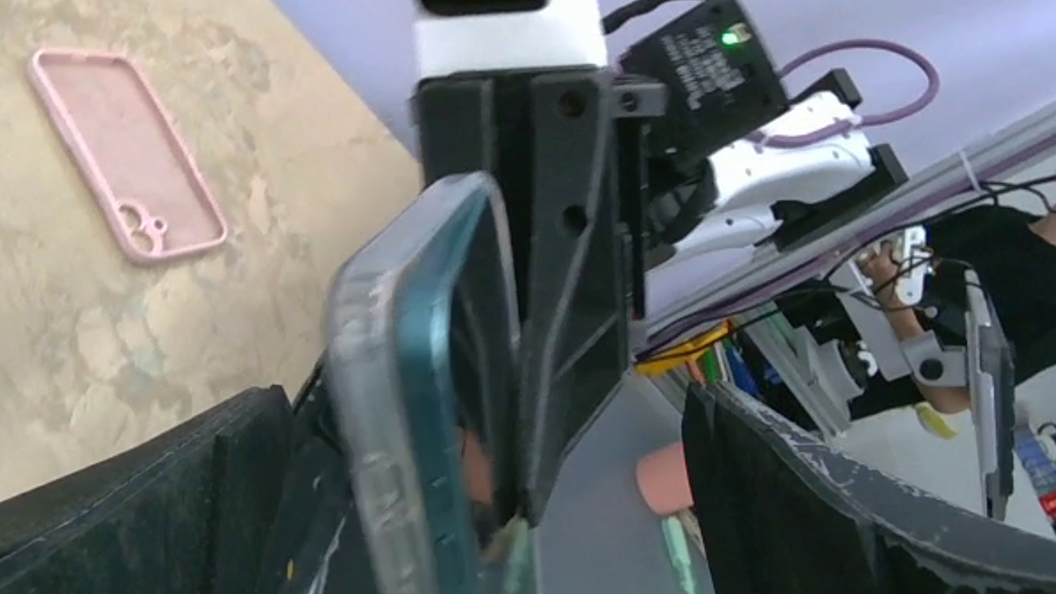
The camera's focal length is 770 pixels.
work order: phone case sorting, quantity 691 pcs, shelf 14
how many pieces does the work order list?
691 pcs
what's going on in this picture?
a robot gripper's black jaws are in the foreground with a clear and teal case-like item between them, a pink phone case lies on a beige marbled surface, and there's a cluttered workspace with a person in the background.
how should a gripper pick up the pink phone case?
grab it gently by its raised edges so it doesn't bend or slip.
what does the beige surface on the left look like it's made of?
it looks like stone or a marble-patterned laminate.
